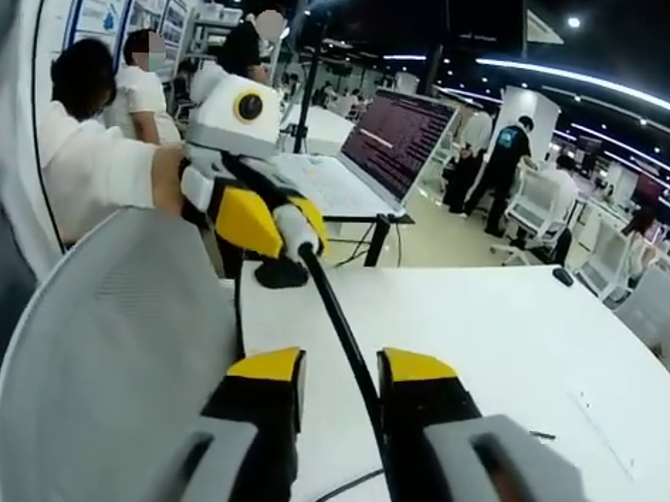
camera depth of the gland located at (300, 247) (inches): 5.8
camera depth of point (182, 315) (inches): 12.3
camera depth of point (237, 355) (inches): 16.5
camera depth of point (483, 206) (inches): 155.1
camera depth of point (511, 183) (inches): 121.7
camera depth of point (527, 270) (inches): 34.8
